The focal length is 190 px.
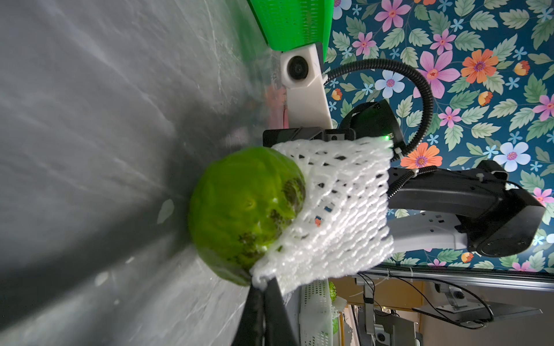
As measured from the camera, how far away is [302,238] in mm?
96

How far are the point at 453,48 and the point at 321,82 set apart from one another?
2.414 ft

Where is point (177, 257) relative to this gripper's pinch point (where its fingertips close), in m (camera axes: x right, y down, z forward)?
(-0.050, -0.008, 0.012)

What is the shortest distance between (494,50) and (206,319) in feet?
3.145

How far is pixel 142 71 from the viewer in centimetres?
8.7

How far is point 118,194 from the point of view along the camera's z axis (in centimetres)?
7.5

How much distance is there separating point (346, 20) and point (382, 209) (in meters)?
0.770

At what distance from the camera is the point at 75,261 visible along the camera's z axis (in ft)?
0.202

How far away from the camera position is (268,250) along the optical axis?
90 millimetres

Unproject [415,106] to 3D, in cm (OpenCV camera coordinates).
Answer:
(50.4, -21.8, 66.0)

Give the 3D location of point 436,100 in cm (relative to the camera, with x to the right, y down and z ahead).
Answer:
(56.3, -23.1, 64.3)

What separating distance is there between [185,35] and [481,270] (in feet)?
3.691

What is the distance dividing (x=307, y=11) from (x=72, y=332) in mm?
298

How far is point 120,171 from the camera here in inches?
3.00

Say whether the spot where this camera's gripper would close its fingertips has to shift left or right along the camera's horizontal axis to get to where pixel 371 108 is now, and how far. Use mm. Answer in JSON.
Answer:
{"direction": "right", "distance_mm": 133}

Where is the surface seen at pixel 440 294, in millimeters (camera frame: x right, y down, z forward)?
(677, 441, 756)

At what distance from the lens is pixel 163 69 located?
99mm

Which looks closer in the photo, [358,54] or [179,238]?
[179,238]

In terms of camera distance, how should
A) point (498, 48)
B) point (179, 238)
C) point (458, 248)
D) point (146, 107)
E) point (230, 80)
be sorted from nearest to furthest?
point (146, 107), point (179, 238), point (230, 80), point (458, 248), point (498, 48)

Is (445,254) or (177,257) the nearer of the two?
(177,257)

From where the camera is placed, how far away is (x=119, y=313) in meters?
0.075

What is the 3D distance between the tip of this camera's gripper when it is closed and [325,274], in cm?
3.5

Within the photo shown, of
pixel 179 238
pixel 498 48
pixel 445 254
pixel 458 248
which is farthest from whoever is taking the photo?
pixel 445 254

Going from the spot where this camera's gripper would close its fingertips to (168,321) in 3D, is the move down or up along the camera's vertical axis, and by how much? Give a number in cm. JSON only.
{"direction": "down", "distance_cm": 2.0}

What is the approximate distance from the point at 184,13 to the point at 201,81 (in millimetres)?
35

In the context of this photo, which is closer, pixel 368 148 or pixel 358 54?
pixel 368 148

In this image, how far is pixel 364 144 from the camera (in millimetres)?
122
